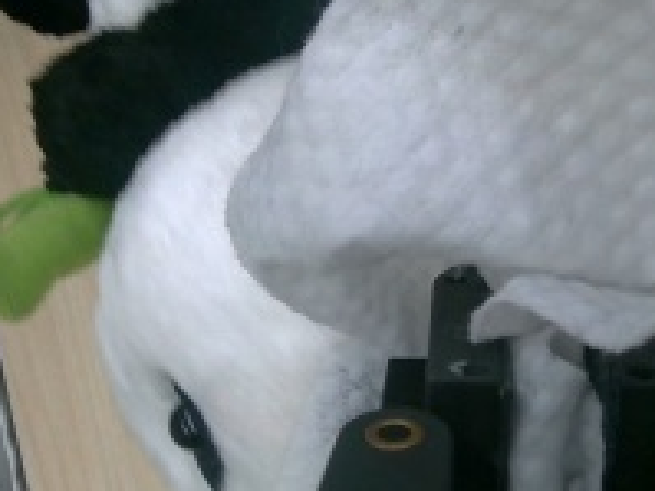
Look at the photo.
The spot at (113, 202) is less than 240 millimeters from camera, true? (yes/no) yes
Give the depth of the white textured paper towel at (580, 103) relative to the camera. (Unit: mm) roughly 72 millimeters
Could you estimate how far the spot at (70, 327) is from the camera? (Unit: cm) roughly 27.3 centimeters
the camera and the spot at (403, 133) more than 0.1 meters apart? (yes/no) no
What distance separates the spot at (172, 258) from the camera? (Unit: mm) roughly 137 millimeters
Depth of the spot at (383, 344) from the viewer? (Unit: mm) roughly 97 millimeters
